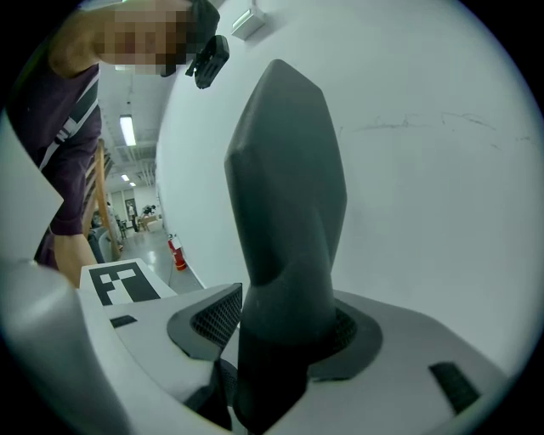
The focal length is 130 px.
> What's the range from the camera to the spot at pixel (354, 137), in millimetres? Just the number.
129
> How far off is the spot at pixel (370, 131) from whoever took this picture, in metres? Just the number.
0.114
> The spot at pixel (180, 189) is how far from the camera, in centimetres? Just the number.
68.4
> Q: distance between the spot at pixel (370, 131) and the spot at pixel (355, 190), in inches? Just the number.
3.0
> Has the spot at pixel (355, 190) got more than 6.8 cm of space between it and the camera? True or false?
true
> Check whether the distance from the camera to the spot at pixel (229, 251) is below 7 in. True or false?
false
